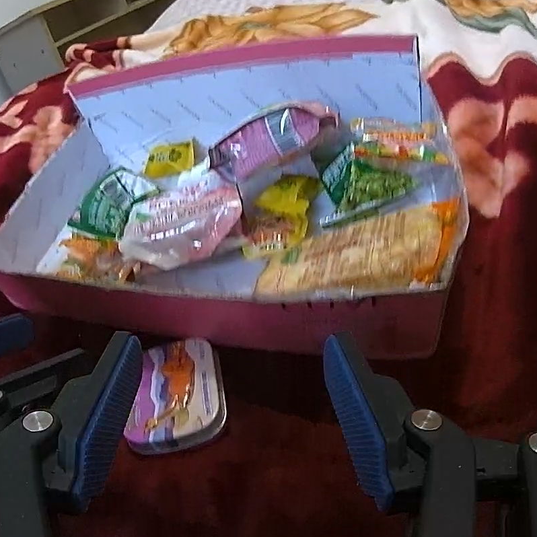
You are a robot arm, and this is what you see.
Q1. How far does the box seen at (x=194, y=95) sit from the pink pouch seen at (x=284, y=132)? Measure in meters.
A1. ~0.115 m

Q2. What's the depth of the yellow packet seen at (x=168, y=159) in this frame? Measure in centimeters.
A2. Estimated at 31.5 cm.

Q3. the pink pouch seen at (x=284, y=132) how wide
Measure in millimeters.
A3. Close to 28 mm.

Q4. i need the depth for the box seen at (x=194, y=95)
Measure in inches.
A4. Around 11.5 in.

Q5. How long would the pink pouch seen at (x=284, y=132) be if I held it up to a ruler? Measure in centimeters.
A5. Estimated 7.2 cm.

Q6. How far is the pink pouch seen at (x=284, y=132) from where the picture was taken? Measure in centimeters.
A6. Its depth is about 20.5 cm.

